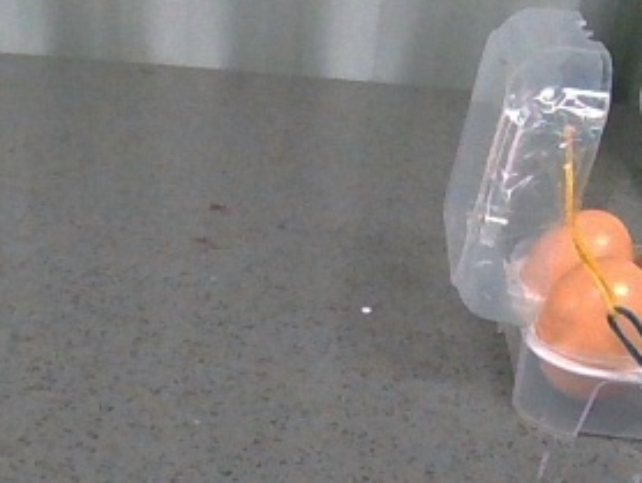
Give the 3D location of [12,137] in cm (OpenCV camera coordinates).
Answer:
(-20.0, -6.7, 59.7)

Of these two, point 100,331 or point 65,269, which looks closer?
point 100,331

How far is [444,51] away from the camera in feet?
2.56

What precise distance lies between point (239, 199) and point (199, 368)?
18.0 cm

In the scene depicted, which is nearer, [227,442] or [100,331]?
[227,442]

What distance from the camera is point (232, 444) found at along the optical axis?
1.062 ft

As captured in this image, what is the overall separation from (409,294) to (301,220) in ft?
0.30

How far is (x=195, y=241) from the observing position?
1.565 ft

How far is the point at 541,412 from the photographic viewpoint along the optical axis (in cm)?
35.1

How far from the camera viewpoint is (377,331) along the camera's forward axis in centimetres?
40.8

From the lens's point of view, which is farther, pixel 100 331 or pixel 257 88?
pixel 257 88

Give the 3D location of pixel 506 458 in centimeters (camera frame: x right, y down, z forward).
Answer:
(6.7, 7.8, 33.2)

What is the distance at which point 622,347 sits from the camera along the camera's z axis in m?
0.33

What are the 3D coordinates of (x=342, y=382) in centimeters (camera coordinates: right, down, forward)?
(0.8, 5.7, 36.8)

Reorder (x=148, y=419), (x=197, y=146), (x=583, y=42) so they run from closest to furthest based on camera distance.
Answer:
(x=583, y=42) → (x=148, y=419) → (x=197, y=146)

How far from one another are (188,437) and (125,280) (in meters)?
0.13

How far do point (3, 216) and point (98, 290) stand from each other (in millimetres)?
98

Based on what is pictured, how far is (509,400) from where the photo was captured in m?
0.37

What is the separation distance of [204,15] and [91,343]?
45.3 centimetres

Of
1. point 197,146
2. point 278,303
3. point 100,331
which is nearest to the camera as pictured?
point 100,331

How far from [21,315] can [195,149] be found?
0.770 ft

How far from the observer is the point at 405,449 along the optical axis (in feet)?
1.09

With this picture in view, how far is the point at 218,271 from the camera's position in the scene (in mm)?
446
